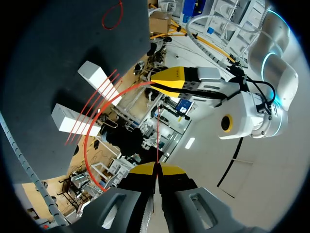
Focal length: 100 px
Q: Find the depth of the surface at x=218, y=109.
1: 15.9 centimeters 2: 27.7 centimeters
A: 1
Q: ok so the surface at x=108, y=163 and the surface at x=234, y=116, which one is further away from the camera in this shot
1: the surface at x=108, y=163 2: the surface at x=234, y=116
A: 1
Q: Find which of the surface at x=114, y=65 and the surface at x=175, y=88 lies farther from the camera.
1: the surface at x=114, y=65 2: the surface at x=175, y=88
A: 1
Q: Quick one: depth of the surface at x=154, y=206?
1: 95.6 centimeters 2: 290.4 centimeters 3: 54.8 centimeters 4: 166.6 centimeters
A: 2
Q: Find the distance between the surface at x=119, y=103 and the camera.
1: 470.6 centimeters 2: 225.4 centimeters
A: 2
